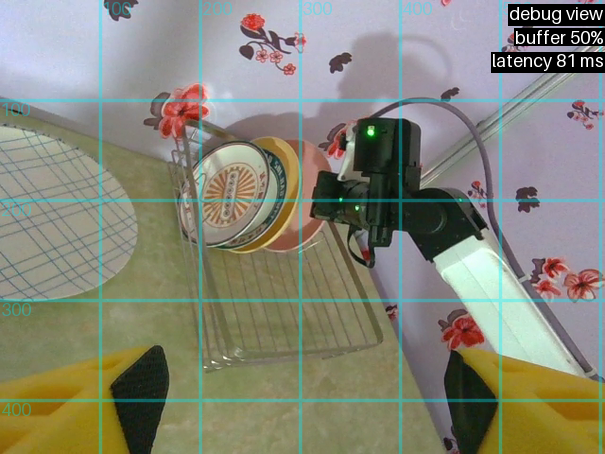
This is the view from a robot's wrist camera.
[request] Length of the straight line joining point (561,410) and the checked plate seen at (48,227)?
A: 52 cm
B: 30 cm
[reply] A
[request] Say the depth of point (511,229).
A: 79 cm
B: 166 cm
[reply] A
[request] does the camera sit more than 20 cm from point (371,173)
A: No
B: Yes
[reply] B
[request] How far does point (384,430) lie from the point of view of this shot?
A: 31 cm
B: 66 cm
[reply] B
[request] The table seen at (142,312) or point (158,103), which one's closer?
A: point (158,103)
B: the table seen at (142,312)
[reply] B
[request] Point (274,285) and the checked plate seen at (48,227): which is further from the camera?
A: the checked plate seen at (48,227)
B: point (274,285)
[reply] B
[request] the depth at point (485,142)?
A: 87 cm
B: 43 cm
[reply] A
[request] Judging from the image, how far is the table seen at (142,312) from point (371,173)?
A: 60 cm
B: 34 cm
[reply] B
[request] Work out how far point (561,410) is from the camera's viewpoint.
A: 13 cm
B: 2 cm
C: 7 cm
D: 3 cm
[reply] C
